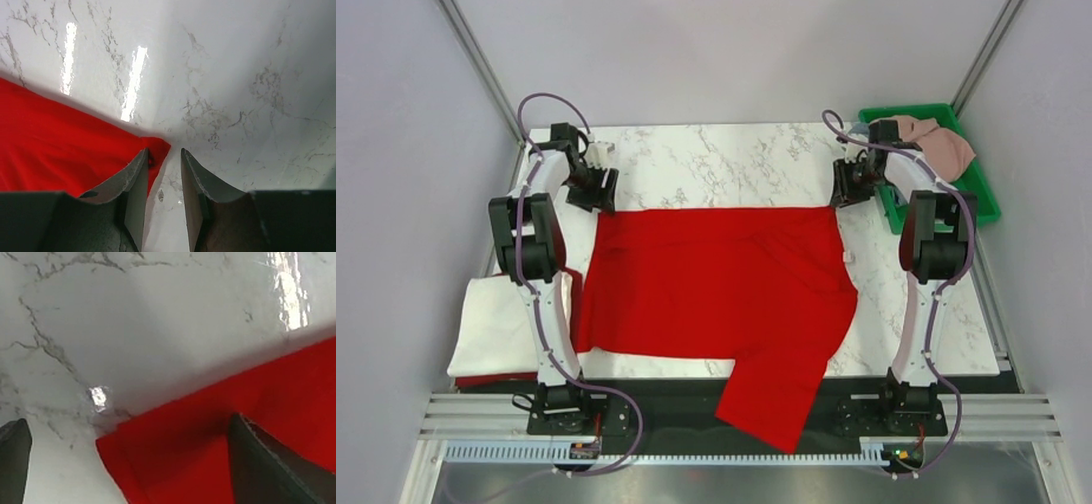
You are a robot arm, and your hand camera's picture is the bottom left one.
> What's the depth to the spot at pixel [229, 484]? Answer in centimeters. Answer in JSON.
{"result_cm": 17.2}
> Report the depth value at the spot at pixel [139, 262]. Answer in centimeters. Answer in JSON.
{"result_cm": 13.1}
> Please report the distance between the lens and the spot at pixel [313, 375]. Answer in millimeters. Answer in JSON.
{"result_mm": 157}
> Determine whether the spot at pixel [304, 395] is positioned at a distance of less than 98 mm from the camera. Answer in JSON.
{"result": false}
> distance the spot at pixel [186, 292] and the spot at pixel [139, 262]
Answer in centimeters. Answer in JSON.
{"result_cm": 1.6}
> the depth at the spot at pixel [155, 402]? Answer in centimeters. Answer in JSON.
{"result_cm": 15.5}
